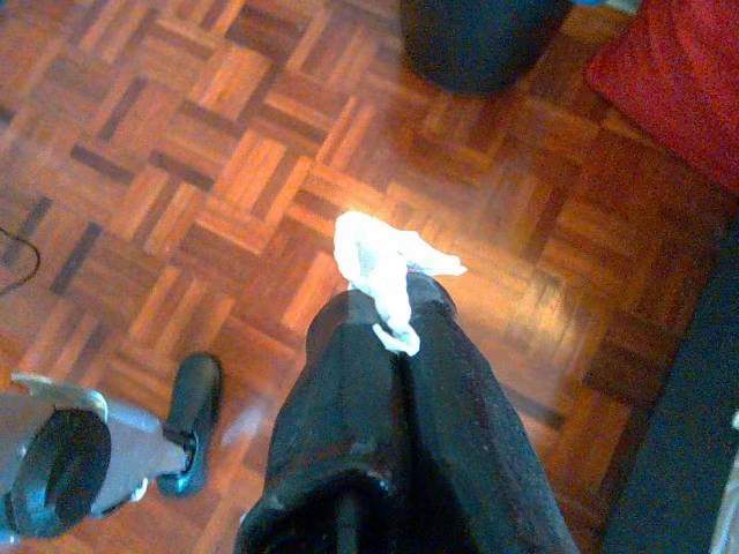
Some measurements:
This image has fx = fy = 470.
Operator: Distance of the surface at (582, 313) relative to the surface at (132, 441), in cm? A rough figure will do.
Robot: 62 centimetres
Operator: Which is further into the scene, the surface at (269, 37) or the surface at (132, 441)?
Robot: the surface at (269, 37)
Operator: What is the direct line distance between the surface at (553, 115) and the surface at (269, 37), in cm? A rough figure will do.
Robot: 51 centimetres
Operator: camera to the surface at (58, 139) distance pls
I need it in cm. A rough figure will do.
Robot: 80 centimetres
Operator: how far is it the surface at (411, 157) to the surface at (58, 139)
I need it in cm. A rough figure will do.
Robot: 61 centimetres
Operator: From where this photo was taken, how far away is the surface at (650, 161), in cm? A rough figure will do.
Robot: 75 centimetres
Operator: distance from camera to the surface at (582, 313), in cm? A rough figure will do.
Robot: 71 centimetres
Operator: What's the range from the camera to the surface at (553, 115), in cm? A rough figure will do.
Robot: 76 centimetres
